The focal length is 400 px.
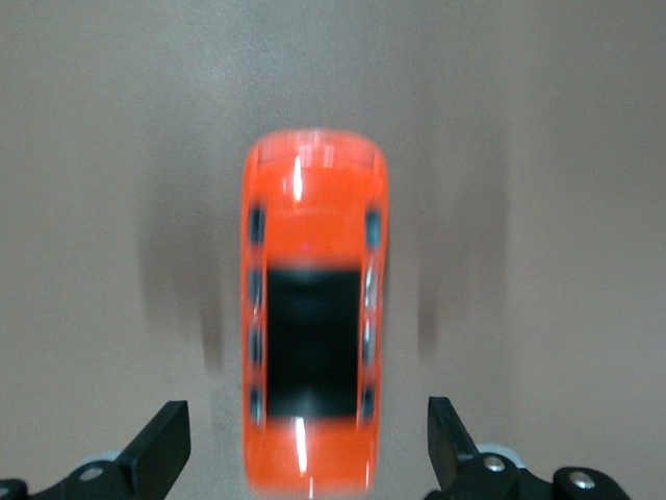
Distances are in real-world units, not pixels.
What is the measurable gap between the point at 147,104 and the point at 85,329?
0.093 metres

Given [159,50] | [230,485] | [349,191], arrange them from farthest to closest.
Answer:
[230,485] > [159,50] > [349,191]

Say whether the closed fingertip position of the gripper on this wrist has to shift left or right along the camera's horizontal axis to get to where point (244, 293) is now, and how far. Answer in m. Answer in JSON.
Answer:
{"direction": "left", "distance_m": 0.021}

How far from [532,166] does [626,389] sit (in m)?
0.110

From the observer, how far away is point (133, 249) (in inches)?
6.32

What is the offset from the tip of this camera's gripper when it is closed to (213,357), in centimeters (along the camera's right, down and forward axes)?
(-4.1, -1.9, 0.3)

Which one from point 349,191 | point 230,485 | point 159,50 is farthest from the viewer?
point 230,485

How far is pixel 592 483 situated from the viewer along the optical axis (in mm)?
93

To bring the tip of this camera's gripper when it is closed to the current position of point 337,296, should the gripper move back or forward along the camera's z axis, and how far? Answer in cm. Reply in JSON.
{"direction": "back", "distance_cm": 3.0}

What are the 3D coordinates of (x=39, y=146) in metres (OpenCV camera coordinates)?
(-0.115, -0.042, 0.154)

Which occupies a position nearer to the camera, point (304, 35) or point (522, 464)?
point (304, 35)

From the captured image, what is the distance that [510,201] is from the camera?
0.167 meters

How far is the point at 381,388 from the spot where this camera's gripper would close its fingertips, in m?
0.031

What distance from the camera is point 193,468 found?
17.2 cm

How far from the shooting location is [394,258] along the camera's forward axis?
0.548ft

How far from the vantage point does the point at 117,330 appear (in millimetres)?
164

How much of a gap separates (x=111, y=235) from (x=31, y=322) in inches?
1.90

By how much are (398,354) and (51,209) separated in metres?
0.151

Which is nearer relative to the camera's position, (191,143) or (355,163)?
(355,163)

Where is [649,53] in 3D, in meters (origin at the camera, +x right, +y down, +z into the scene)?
(0.128, -0.082, 0.164)

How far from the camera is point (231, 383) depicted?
0.169 metres

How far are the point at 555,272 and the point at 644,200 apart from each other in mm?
49

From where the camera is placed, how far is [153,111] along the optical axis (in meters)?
0.156

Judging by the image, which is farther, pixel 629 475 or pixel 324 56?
pixel 629 475

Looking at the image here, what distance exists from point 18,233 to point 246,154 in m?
0.095

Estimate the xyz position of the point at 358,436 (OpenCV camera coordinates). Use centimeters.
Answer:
(0.8, 6.3, 13.8)

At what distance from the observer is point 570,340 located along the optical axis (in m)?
0.175
